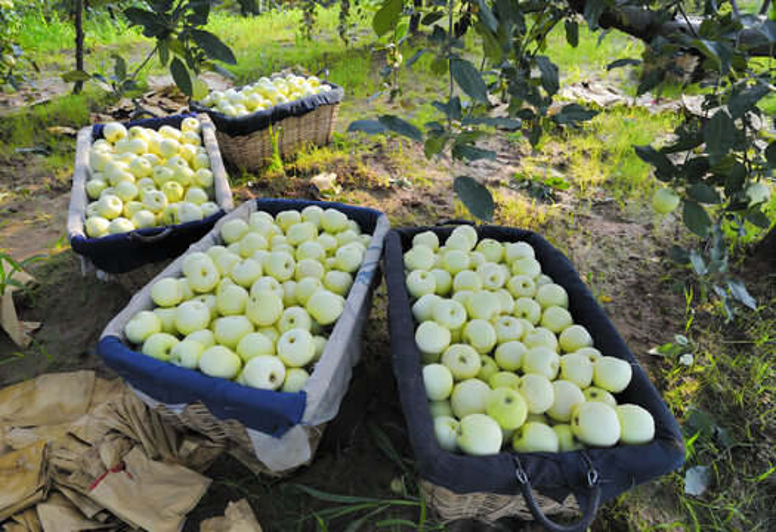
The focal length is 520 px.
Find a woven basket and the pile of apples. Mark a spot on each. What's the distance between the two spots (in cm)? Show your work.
Woven basket: at (231, 435), depth: about 109.1 cm
Pile of apples: at (510, 353), depth: about 109.0 cm
Gap across the image: about 60.8 cm
Depth gap = 109.1 - 109.0 = 0.1 cm
Straight-line distance = sqrt(gap across the image^2 + depth gap^2) = sqrt(60.8^2 + 0.1^2) = 60.8 cm
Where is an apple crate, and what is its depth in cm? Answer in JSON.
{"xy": [243, 407], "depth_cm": 93.7}
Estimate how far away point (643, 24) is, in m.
1.044
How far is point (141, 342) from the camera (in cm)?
111.4
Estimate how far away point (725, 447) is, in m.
1.267
